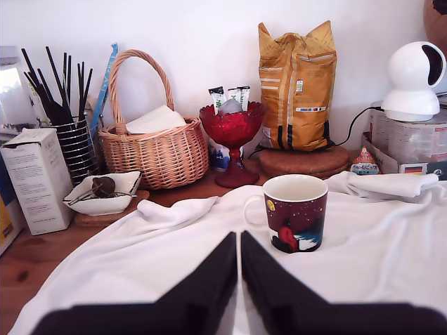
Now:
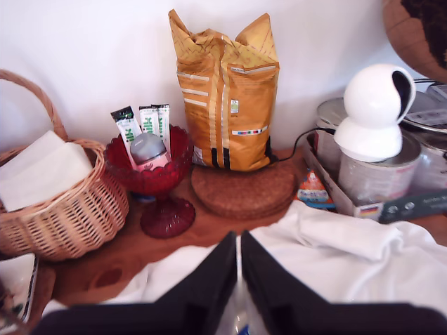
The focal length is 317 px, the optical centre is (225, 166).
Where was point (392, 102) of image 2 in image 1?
[423, 65]
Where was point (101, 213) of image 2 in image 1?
[190, 153]
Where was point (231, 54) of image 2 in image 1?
[300, 46]
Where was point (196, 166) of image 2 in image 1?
[264, 149]
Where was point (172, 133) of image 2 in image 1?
[249, 107]
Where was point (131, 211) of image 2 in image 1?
[208, 172]
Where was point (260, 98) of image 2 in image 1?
[320, 80]
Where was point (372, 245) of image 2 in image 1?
[412, 185]
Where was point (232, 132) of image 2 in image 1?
[296, 109]
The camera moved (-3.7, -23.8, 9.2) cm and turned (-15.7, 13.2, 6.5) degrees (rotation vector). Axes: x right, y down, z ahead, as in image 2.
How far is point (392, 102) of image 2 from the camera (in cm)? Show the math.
Same point in image 1: (423, 65)
Lens distortion: small
Corrected for the turn = (423, 65) rotated by (15.7, -13.2, -6.5) degrees = (335, -44)
Shift in y = -44 - 102 = -146 px
Pixels from centre = -44 - 166 = -210 px
Depth = (focal length × move down - pixels from centre × move ahead) / shift = (317 × (-23.8) - (-210) × 9.2) / (-146) = (-7544.6 - (-1932)) / (-146) = -5612.6 / (-146) = 38.4 cm
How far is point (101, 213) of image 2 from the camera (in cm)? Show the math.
Same point in image 1: (190, 153)
Lens distortion: small
Corrected for the turn = (190, 153) rotated by (15.7, -13.2, -6.5) degrees = (102, 68)
Shift in y = 68 - 213 = -145 px
Pixels from centre = 68 - 166 = -98 px
Depth = (focal length × move down - pixels from centre × move ahead) / shift = (317 × (-23.8) - (-98) × 9.2) / (-145) = (-7544.6 - (-901.6)) / (-145) = -6643 / (-145) = 45.8 cm
